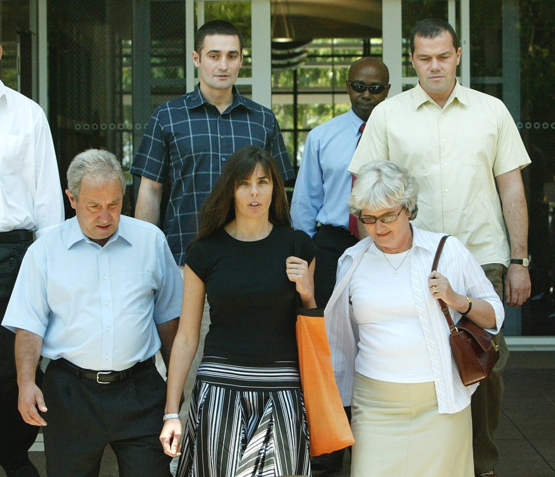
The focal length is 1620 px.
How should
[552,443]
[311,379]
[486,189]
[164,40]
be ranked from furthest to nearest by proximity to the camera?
[164,40], [552,443], [486,189], [311,379]

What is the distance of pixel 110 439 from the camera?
604cm

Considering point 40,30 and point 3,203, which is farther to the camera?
point 40,30

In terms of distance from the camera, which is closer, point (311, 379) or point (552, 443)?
point (311, 379)

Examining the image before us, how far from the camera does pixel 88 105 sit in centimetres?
1273

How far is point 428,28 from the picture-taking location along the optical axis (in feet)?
23.5

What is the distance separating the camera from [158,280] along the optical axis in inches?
253

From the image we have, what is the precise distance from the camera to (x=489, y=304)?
6.50 m

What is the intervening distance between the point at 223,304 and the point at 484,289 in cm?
116

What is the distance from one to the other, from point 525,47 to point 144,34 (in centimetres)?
312

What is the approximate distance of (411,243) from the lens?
6.58 metres

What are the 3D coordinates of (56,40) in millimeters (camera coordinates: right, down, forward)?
(-1736, -1559, 12687)

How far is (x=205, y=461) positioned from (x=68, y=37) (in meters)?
7.35

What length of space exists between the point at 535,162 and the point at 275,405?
7.90 m

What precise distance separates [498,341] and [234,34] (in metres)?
1.94

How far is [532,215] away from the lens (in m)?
13.6

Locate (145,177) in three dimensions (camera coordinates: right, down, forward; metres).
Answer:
(-0.63, -0.29, 7.76)

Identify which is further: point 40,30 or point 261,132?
point 40,30

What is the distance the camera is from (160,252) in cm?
646

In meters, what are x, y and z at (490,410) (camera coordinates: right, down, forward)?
(0.98, 0.79, 7.40)

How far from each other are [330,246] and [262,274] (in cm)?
221

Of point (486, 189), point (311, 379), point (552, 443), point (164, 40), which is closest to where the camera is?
point (311, 379)

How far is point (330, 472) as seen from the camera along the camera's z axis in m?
8.05
